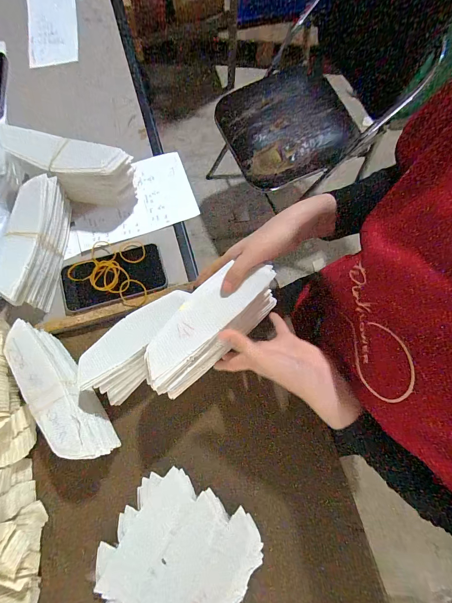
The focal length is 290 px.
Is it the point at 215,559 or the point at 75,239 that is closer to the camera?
the point at 215,559

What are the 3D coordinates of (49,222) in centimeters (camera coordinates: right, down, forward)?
(-26.4, -11.6, 42.8)

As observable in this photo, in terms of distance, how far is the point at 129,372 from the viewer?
0.38 m

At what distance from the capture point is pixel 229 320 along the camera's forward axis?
33.0cm

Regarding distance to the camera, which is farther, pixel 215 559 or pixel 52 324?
pixel 52 324

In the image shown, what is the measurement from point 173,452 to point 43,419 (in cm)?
17.6

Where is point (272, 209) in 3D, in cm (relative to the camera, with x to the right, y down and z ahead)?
(19.6, -39.0, 127.4)

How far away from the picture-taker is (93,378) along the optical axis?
34.8 cm

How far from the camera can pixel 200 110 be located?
4.570ft

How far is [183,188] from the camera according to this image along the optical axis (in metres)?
0.49

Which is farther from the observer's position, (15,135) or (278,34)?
(278,34)

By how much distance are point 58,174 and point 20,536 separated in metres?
0.48

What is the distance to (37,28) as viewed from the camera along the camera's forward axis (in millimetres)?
560

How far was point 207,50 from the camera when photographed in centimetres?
135.6

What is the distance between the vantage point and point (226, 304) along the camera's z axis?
33.7 cm

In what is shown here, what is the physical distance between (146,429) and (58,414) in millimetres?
120

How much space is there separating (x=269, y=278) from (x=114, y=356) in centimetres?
21.6

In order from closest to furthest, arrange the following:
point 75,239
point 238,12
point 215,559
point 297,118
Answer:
point 215,559 < point 75,239 < point 297,118 < point 238,12

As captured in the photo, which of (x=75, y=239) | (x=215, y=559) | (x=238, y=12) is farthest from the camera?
(x=238, y=12)

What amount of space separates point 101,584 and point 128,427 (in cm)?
18.9

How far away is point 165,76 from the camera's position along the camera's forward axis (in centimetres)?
141.5

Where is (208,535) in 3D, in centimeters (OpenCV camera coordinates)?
(-2.3, 30.6, 35.3)

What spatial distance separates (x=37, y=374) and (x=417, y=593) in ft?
4.23
